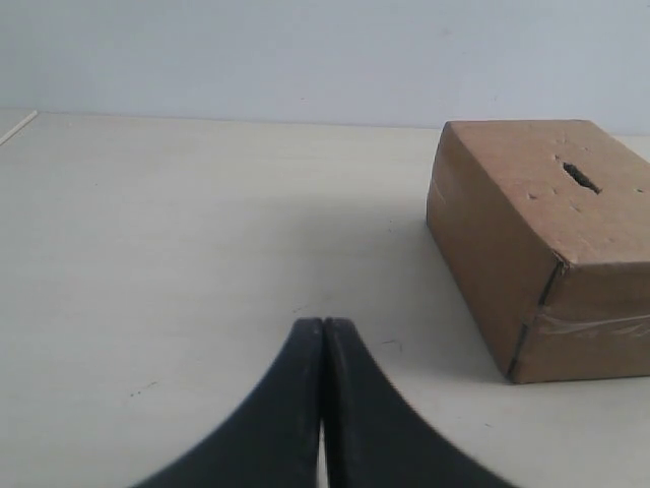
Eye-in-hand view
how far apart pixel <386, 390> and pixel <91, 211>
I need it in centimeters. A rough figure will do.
45 centimeters
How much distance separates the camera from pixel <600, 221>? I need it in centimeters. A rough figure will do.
30 centimeters
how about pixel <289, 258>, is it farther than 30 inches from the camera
no
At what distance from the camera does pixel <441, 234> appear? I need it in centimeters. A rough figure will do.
44 centimeters
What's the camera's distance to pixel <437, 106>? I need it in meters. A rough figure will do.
0.66 meters
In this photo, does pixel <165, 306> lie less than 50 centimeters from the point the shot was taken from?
yes
